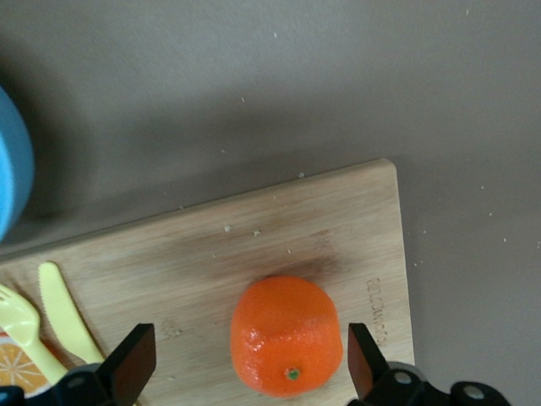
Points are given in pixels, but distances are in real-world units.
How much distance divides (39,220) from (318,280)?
192 mm

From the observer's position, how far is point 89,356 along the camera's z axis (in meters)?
0.236

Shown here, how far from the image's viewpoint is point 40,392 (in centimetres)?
23.9

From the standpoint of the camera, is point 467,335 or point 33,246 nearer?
point 33,246

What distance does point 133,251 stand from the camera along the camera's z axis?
21.2 cm

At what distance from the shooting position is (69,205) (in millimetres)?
212

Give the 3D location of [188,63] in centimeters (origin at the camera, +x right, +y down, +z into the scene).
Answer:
(-5.0, -8.3, 19.0)

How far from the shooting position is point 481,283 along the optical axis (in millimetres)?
270

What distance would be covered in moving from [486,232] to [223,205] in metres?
0.203

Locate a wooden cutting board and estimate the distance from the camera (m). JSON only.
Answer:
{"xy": [211, 262], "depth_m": 0.221}

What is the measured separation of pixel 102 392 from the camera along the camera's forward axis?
98 mm

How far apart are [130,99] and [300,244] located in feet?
0.457

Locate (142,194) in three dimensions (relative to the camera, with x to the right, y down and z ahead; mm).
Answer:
(-86, -8, 215)

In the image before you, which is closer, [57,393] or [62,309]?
[57,393]

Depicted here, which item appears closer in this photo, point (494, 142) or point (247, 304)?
point (247, 304)

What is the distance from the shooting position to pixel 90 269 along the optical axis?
21.4cm

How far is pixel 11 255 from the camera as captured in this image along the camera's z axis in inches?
8.45

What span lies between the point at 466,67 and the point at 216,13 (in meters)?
0.157
